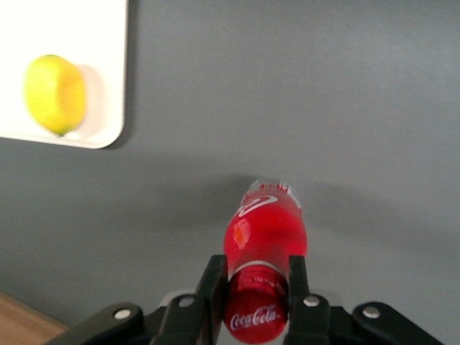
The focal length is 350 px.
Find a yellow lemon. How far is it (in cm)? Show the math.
Location: (56, 94)
Edges: (55, 55), (55, 133)
Size in the image = 133 - 55 = 78 px
Real size: about 7.9 cm
Depth = focal length * real size / size in the image = 350 * 7.9 / 78 = 35.4 cm
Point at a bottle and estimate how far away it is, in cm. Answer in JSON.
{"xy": [265, 234], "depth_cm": 18.2}
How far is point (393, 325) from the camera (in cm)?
9.4
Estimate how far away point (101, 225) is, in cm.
41.3
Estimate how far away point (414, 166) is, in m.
0.387
